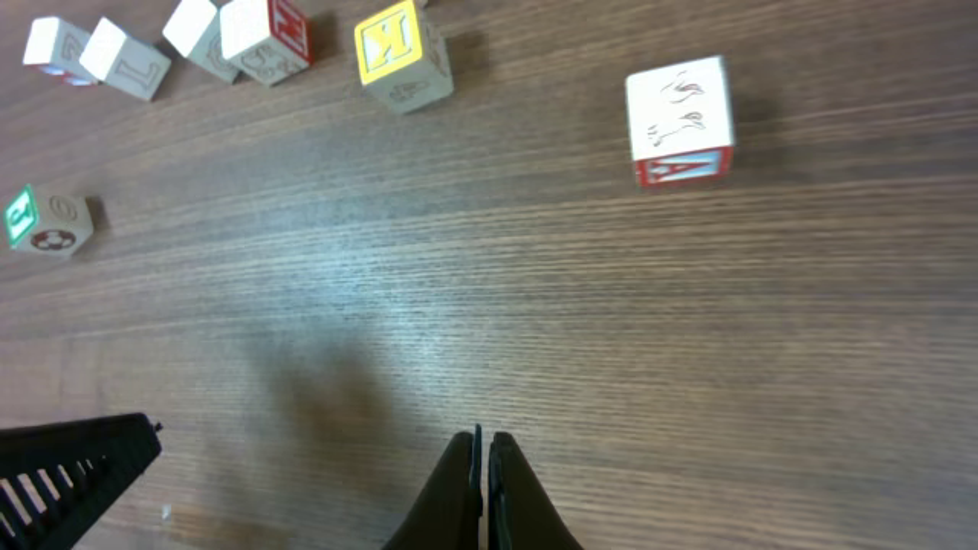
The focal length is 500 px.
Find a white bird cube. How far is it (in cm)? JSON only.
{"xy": [680, 121], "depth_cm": 15.6}
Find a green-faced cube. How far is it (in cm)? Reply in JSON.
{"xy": [46, 219], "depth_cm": 29.1}
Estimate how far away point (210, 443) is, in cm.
24.8
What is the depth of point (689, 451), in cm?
16.8
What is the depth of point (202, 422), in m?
0.25
